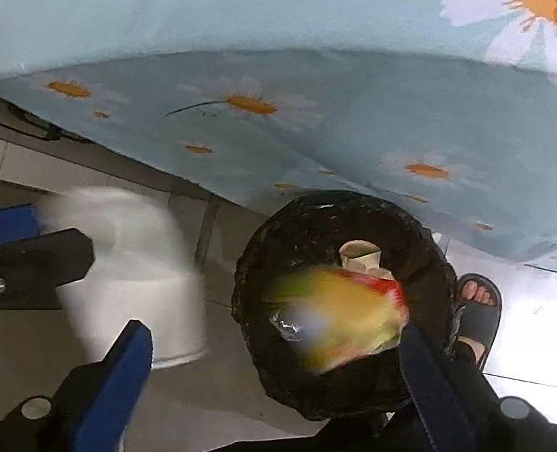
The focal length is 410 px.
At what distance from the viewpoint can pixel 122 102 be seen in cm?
20.6

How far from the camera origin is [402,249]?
46.9 cm

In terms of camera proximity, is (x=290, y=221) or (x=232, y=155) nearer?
(x=232, y=155)

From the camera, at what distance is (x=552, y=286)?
774 mm

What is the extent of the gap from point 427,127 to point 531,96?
0.169 ft

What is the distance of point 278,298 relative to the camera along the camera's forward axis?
19.79 inches

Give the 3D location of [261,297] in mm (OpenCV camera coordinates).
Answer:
(-21, 86, 492)

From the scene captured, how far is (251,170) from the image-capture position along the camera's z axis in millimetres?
369

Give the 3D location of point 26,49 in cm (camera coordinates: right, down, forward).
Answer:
(-12.9, -9.1, 16.8)

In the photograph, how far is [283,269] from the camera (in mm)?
509

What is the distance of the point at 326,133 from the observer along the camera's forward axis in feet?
0.613

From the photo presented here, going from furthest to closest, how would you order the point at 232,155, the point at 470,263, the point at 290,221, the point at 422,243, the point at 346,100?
the point at 470,263 > the point at 290,221 > the point at 422,243 > the point at 232,155 > the point at 346,100

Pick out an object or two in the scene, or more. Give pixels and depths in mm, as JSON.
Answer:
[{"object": "colourful wrapper", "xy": [344, 314], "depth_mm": 472}]

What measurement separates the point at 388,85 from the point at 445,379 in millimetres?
85

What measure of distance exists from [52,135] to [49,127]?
0.032 metres

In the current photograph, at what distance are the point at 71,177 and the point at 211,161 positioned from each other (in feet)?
2.090

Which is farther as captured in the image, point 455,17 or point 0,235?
point 0,235

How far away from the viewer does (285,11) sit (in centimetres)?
10.7
